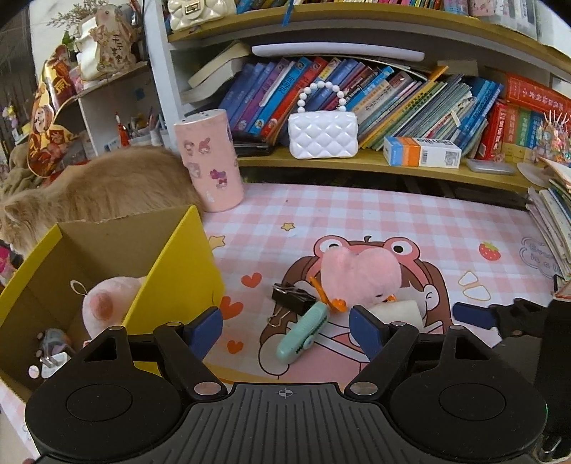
- depth at the point at (294, 212): 41.9 centimetres.
- d(the point at (325, 246), the point at (230, 363)): 19.3 centimetres.
- closer to viewer the point at (230, 363) vs the point at (328, 79): The point at (230, 363).
- the point at (325, 246) depth value: 35.1 centimetres.
